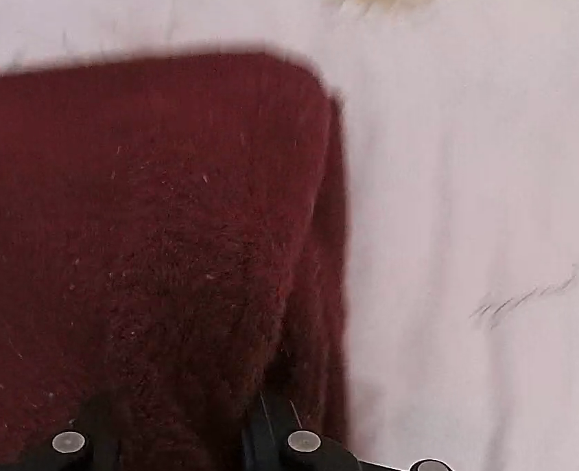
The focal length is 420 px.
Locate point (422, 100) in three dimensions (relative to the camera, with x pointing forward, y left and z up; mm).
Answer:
(231, -80, 77)

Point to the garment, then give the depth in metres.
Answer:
(116, 227), 0.143 metres

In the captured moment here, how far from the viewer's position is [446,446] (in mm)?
184

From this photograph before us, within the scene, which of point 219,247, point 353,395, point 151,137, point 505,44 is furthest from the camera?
point 505,44

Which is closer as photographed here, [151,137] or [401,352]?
[151,137]

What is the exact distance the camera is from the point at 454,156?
0.222 metres

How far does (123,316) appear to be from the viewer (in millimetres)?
132

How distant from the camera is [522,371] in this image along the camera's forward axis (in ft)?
0.631

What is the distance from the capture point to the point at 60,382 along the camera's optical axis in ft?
0.425

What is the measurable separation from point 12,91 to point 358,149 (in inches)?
7.54

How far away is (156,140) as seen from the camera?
0.153 metres

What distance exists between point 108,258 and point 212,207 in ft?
0.138

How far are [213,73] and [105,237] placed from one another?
0.081 m

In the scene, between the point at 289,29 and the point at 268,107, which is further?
the point at 289,29

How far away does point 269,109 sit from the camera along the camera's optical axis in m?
0.155

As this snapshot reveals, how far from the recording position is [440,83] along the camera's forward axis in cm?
23.4

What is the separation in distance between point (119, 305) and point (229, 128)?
0.242ft

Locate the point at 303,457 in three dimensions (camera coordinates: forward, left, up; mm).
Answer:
(74, -4, -42)
